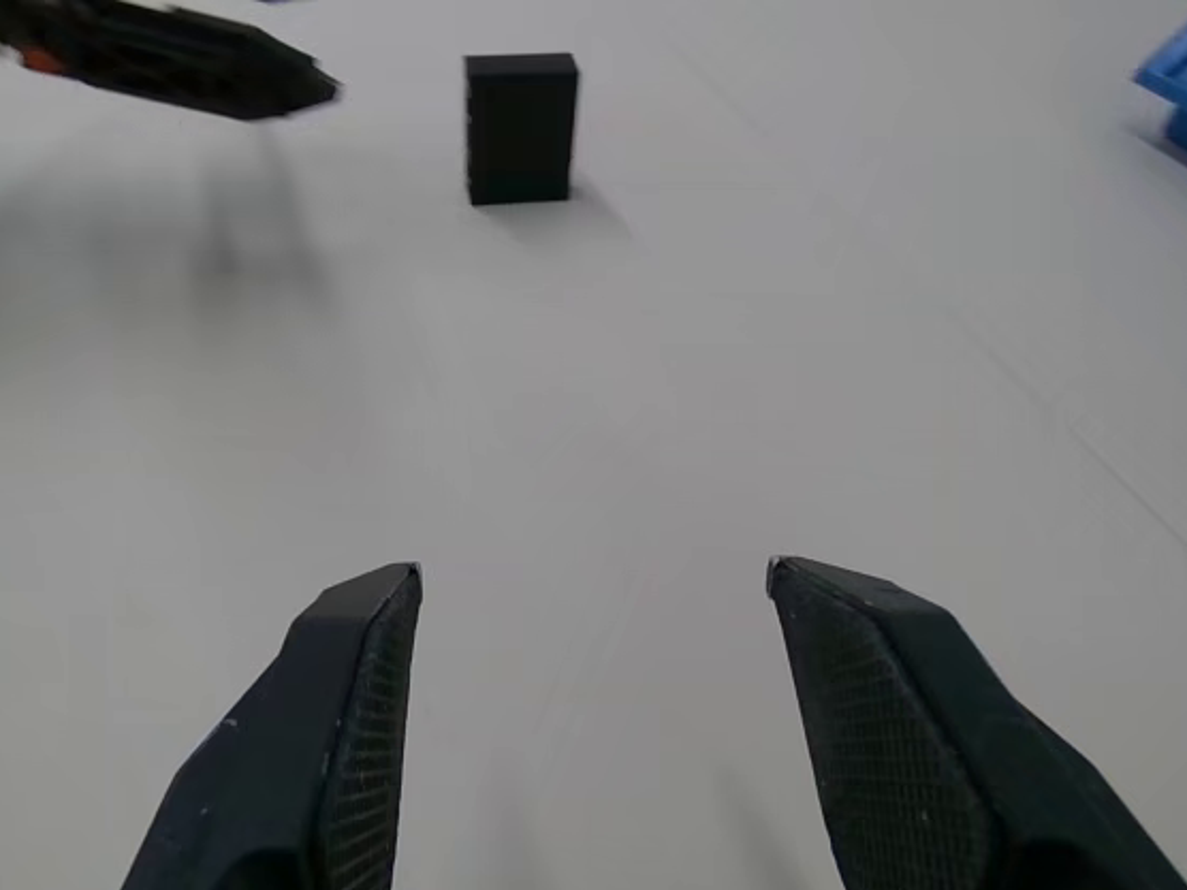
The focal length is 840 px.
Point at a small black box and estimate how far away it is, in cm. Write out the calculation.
Pixel: (519, 94)
Opposite edges: (469, 129), (574, 128)
Size in pixels = sqrt((574 - 469)**2 + (129 - 128)**2) = 105 px
True size ~ 4.2 cm
Distance from the camera = focal length * true size / size in pixels = 840 * 4.2 / 105 = 33.6 cm
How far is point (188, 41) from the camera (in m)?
0.274
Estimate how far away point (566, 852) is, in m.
0.164
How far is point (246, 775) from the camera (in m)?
0.063
